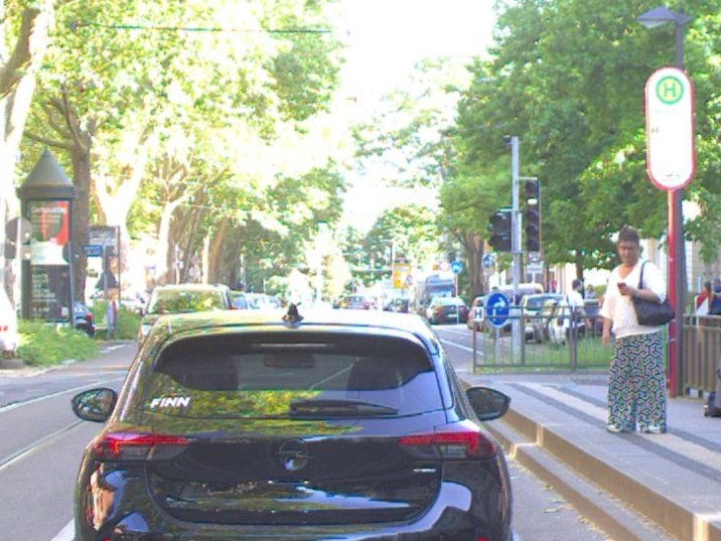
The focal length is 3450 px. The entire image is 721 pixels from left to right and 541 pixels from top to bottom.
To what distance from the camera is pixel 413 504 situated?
1247cm

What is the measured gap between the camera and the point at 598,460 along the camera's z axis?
2706cm

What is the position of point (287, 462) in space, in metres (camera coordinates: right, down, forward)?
(-0.27, 0.70, 12.58)

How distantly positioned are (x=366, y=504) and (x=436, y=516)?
10.3 inches

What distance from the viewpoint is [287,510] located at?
12.6 metres

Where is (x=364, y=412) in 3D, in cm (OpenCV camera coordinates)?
(1, 51, 1262)

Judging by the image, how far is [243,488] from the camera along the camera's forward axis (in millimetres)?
12680

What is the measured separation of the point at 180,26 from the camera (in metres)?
71.1

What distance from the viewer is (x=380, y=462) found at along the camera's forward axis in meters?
12.5

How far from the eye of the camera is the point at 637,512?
840 inches

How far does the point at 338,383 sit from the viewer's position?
12.9 meters

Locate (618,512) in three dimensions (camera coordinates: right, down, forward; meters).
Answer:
(1.67, 1.56, 22.34)

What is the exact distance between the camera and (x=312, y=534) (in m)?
12.5
